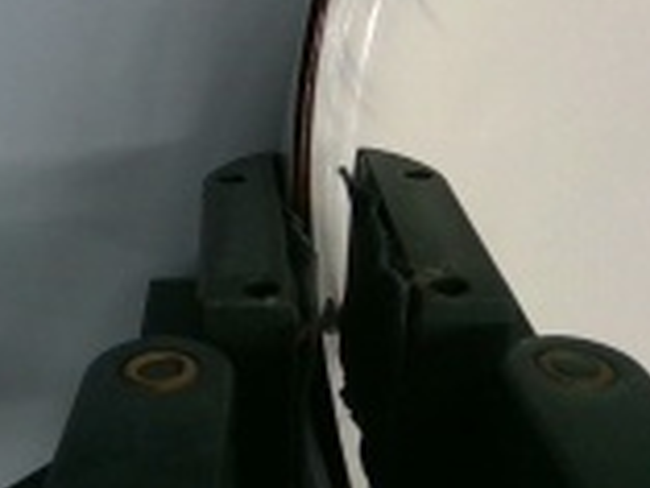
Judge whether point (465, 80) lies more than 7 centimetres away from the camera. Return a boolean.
True
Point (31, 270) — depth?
Approx. 11.5 centimetres
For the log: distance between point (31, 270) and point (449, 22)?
Approx. 8.2 centimetres
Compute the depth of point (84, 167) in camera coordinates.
Approx. 11.9 centimetres
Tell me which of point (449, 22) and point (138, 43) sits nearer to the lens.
Point (138, 43)
